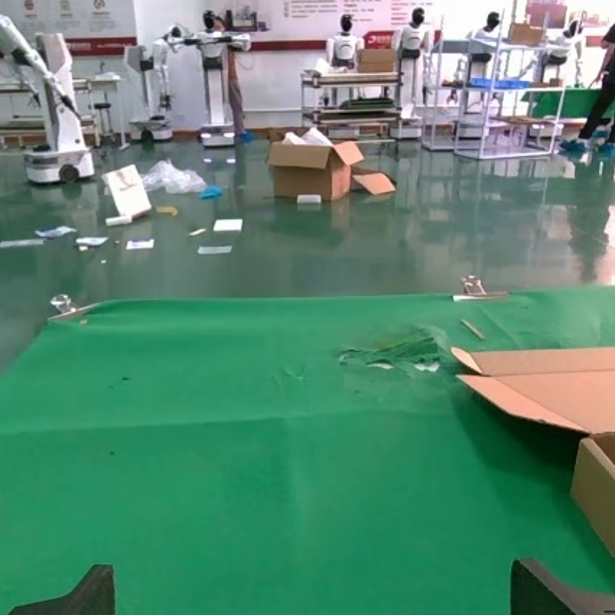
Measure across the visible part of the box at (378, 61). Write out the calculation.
Actual size ≈ 31.7 cm
Endpoints: (360, 61), (396, 61)
Size in the image = 396 - 360 = 36 px
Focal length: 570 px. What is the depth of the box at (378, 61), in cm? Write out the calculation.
Depth = focal length × actual size / size in the image = 570 × 31.7 / 36 = 501.9 cm
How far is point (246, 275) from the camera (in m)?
2.94
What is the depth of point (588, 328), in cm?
72.4
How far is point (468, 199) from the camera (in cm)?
396.4
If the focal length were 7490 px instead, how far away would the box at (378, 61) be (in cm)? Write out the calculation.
Depth = focal length × actual size / size in the image = 7490 × 31.7 / 36 = 6595.4 cm
